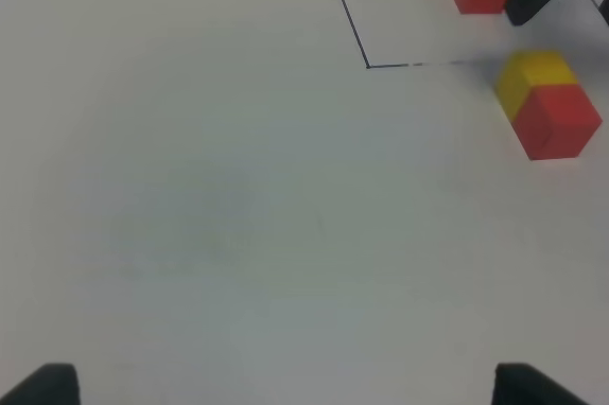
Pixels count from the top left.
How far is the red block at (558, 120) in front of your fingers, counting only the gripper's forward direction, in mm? 350
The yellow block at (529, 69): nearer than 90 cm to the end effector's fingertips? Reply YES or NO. YES
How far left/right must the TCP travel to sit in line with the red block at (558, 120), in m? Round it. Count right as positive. 0.20
